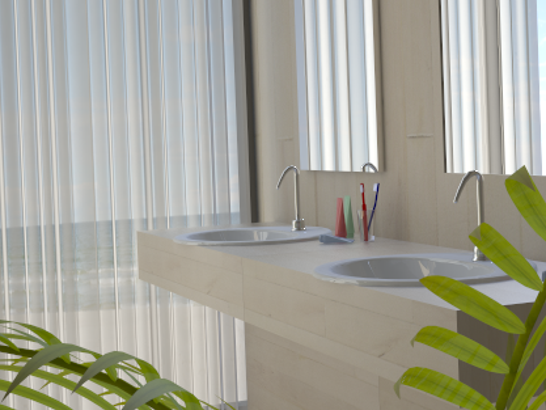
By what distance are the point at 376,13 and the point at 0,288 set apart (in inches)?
67.1

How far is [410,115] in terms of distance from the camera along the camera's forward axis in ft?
11.0

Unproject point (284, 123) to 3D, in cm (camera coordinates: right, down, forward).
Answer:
(5, -30, 434)

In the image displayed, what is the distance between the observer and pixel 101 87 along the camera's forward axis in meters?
4.33

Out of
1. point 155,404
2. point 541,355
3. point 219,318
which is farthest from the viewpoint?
point 219,318

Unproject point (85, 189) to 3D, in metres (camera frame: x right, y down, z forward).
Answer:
(-0.68, -0.06, 4.34)

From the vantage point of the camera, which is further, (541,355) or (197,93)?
(197,93)

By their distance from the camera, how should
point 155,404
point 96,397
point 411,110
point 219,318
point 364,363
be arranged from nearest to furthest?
point 155,404
point 96,397
point 364,363
point 411,110
point 219,318

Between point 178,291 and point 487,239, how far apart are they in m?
3.28

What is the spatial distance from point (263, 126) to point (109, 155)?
24.1 inches

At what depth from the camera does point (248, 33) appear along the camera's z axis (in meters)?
4.62

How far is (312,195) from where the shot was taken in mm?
4118

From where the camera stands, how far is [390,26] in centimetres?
345

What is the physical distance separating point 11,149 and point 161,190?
56 centimetres

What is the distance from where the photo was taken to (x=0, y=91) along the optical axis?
4.25 metres

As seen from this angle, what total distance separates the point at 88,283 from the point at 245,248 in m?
1.10

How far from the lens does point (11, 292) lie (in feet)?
14.1

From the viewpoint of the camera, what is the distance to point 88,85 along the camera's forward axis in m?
4.30

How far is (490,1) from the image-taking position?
9.52 ft

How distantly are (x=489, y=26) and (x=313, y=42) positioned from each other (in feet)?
3.70

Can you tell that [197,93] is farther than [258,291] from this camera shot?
Yes

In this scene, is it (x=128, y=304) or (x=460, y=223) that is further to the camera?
(x=128, y=304)

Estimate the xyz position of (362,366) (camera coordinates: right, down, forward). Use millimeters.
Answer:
(190, 342, 2471)
